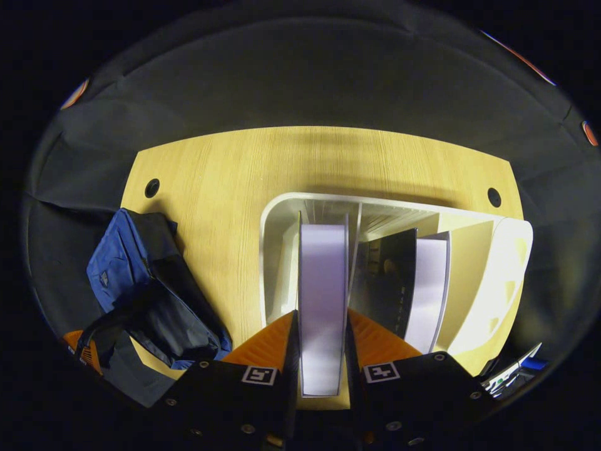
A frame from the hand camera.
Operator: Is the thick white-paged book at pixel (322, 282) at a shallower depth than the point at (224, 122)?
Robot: yes
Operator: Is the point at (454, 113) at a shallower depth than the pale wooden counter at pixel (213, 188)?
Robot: yes
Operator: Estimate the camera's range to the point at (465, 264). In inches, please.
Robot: about 7.9 in
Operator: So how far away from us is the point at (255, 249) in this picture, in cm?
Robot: about 36.1 cm
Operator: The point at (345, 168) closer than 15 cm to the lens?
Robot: no
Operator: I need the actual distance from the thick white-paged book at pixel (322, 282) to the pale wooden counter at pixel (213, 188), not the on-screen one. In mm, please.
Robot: about 352 mm
